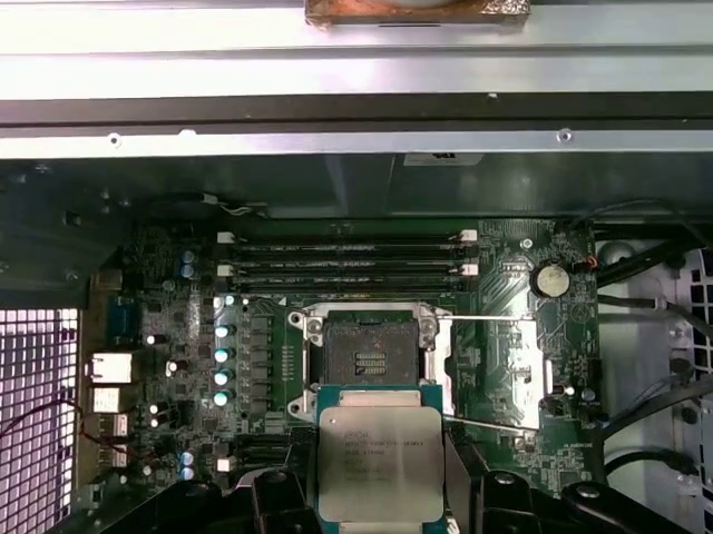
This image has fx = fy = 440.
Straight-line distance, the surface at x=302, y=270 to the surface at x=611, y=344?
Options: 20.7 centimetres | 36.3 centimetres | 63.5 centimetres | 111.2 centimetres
20.7 centimetres

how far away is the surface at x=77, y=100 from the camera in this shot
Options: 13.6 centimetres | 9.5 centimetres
13.6 centimetres

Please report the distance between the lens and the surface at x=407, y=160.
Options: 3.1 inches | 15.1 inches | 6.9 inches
6.9 inches

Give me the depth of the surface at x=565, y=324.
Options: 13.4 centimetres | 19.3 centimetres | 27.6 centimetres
27.6 centimetres

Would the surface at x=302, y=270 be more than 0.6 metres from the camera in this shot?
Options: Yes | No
No

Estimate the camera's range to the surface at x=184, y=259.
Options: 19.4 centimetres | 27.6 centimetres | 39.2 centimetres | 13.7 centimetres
27.6 centimetres

